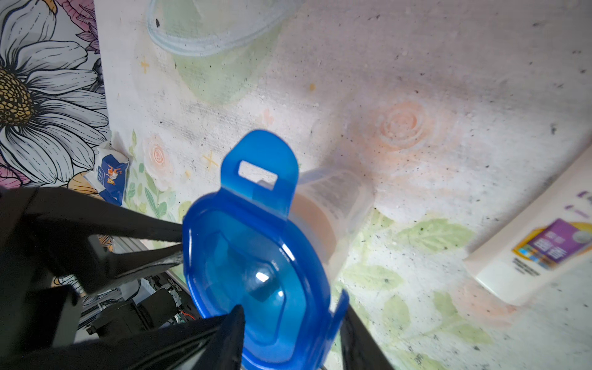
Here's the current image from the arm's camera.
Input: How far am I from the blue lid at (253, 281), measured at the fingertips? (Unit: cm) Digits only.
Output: 2.3
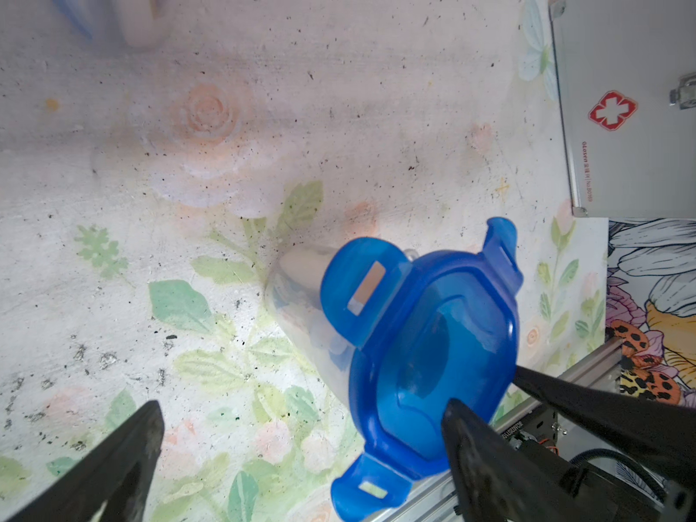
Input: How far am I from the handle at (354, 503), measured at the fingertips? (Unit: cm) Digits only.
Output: 4.9
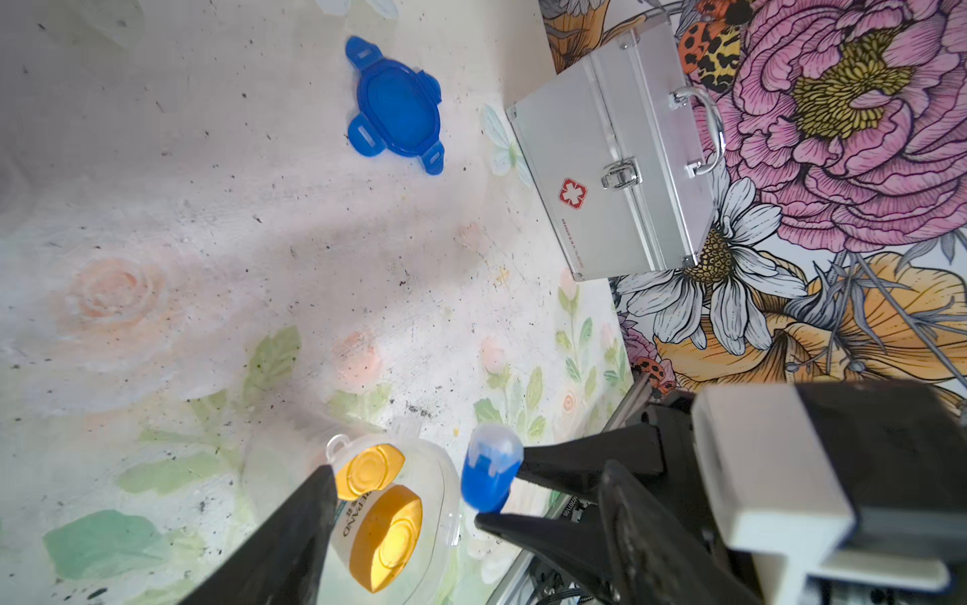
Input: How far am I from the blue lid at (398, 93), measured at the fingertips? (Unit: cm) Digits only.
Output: 34.0
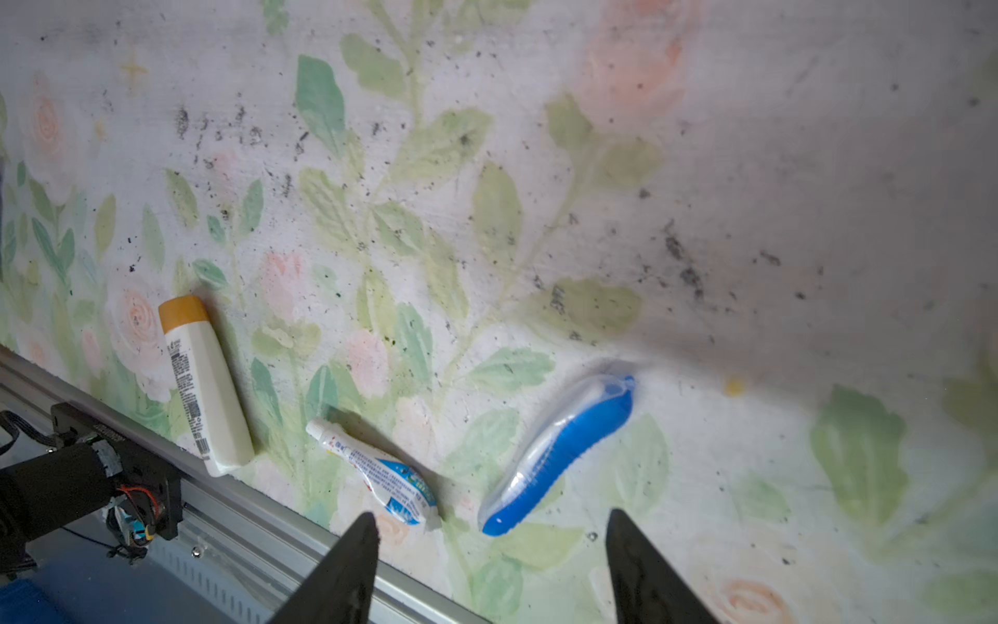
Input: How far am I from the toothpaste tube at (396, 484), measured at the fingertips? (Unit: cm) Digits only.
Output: 12.7
